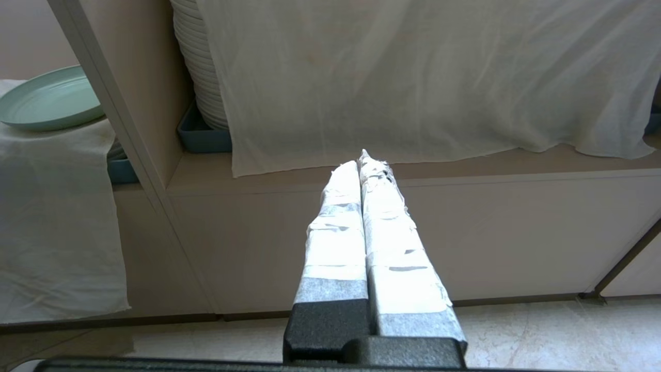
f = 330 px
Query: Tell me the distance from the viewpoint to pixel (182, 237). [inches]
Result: 21.3 in from the camera.
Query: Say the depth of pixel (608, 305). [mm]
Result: Its depth is about 748 mm.
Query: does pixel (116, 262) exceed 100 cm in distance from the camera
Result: No
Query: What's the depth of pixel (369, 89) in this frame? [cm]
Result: That's 48.3 cm.
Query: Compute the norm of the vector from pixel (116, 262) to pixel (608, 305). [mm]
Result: Straight line: 1007 mm.
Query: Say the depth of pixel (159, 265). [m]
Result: The depth is 0.587 m.
